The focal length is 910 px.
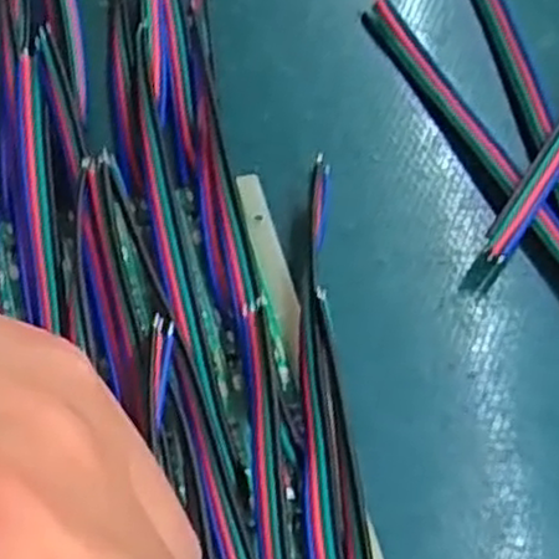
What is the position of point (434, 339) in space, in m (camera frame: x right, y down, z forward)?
(0.029, 0.012, 0.173)

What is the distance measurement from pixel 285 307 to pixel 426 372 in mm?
30

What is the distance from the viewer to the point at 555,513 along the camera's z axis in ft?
0.52

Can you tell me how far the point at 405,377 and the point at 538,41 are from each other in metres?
0.09

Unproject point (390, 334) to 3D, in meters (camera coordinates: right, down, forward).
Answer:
(0.021, 0.011, 0.174)

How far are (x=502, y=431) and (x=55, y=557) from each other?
10.0 cm

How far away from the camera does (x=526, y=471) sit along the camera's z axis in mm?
164

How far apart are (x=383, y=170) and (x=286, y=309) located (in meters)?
0.04

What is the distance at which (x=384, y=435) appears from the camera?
16.4cm

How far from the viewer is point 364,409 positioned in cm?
16.6

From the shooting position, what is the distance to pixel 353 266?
0.596ft

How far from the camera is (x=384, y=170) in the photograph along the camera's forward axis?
0.19m

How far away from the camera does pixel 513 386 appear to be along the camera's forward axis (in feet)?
0.56

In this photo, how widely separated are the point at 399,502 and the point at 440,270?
0.05m

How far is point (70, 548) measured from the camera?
0.09 metres

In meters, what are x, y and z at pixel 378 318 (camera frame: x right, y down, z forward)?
(0.019, 0.008, 0.176)

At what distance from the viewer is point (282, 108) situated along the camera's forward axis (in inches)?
7.91
